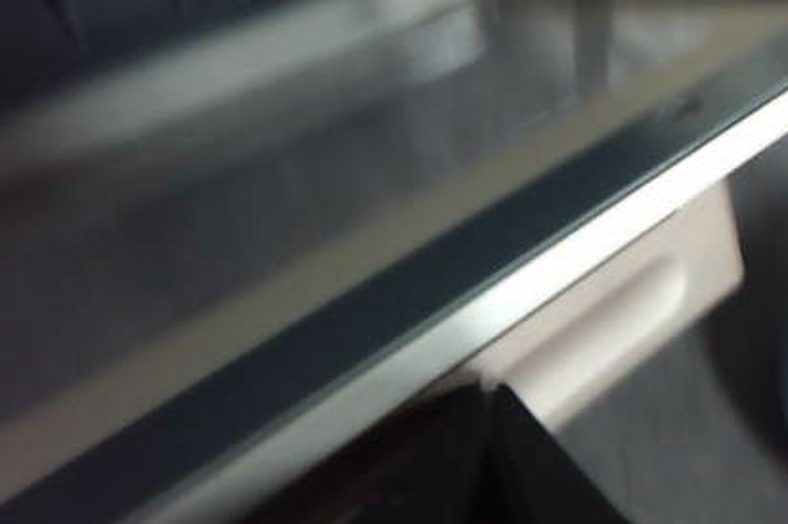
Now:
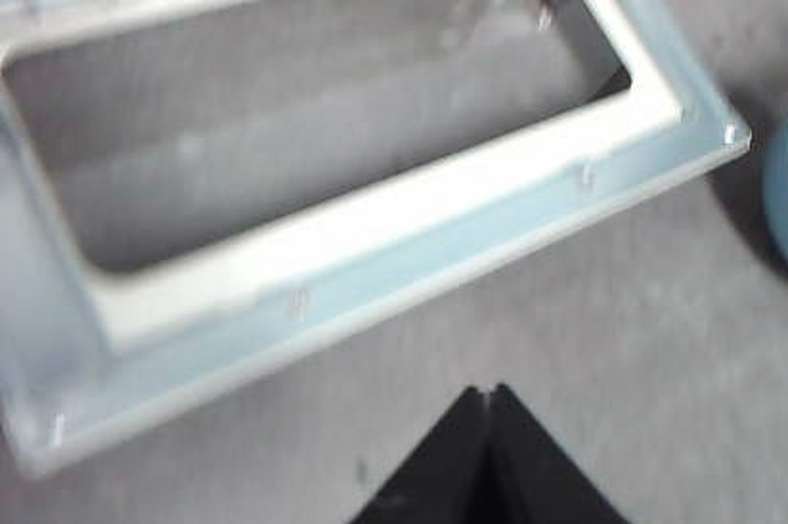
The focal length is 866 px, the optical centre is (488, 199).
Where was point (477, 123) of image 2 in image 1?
hidden
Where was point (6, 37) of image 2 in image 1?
out of view
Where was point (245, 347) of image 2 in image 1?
out of view
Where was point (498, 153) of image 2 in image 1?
hidden
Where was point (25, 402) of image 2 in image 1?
out of view
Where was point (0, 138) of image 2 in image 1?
out of view
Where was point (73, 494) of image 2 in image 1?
out of view
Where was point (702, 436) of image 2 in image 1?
out of view
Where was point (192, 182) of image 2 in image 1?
out of view
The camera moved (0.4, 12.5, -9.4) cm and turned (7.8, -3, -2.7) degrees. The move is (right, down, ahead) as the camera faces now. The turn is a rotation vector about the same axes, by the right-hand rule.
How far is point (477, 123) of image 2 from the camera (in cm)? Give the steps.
Match in image 1: hidden, so can't triangulate
Estimated depth: about 38.5 cm
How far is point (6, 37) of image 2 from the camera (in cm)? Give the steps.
Match in image 1: out of view, so can't triangulate
Estimated depth: about 28.8 cm
